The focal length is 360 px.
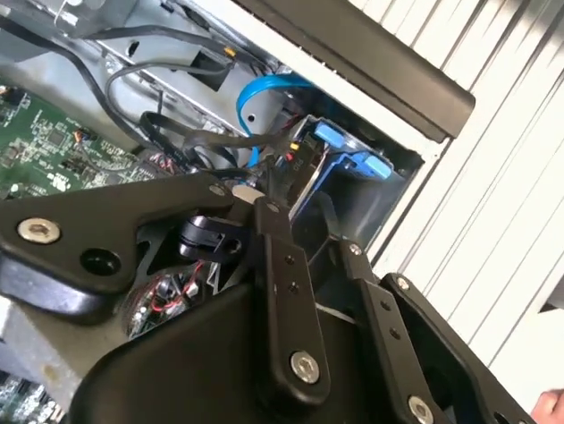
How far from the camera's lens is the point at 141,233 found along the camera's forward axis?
0.085 m

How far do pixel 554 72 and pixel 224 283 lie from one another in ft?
1.390

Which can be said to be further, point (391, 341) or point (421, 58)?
point (421, 58)

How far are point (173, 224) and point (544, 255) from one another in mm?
437

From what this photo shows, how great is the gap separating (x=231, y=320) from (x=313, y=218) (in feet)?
0.240

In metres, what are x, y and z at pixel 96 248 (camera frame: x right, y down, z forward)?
(-0.036, 0.007, 0.069)

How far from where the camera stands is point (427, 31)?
345 millimetres

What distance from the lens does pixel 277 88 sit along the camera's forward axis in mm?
190

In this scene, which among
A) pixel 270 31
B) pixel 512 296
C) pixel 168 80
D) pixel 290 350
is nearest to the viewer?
pixel 290 350

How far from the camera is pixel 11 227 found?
6.3 cm

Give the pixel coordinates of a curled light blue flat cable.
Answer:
(265,83)

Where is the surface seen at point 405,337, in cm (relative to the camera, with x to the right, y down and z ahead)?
(2.9, 3.0, 8.4)

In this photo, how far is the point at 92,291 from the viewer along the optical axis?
62mm

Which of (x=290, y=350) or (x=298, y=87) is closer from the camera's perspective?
(x=290, y=350)

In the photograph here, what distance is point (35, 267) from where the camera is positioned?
6.0cm

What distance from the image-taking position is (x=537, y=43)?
35.5cm

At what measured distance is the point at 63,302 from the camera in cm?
6.2

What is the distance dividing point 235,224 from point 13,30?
23.8cm
